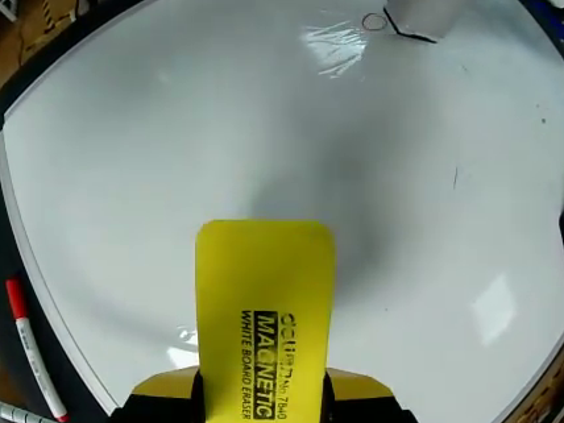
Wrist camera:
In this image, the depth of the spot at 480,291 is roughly 18 centimetres.
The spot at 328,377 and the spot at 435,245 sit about 14 centimetres from each other.
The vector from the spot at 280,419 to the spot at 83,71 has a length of 31 centimetres.
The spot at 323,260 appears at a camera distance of 10 centimetres.
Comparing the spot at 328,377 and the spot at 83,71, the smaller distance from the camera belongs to the spot at 328,377.
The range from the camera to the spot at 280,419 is 9 centimetres.
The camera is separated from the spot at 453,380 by 17 centimetres.
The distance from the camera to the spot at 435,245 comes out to 19 centimetres.
